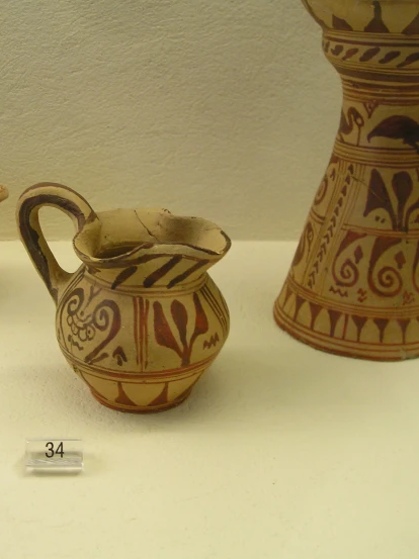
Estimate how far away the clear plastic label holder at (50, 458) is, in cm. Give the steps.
Edges: (24, 456), (83, 455)
Real size ≈ 2.5 cm
Size in the image = √((83 − 24)² + (456 − 455)²) = 59 px
Focal length ≈ 760 px
Depth = focal length × real size / size in the image = 760 × 2.5 / 59 = 32.2 cm
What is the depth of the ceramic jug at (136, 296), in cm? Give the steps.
Edges: (123, 209), (123, 412)
Real size ≈ 8.9 cm
Size in the image = 412 − 209 = 203 px
Depth = focal length × real size / size in the image = 760 × 8.9 / 203 = 33.3 cm
